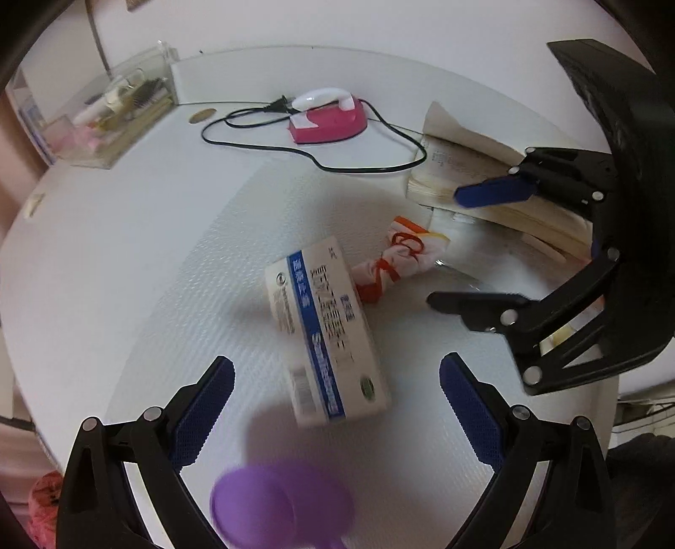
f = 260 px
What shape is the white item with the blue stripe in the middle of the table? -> A long rectangular box
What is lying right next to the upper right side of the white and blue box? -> A small white and red wrapped item with twisted ends is next to the box.
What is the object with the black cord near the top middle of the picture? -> It is a small pink and white iron.
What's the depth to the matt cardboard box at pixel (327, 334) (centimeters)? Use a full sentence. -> The camera is separated from the matt cardboard box at pixel (327, 334) by 14.7 centimeters.
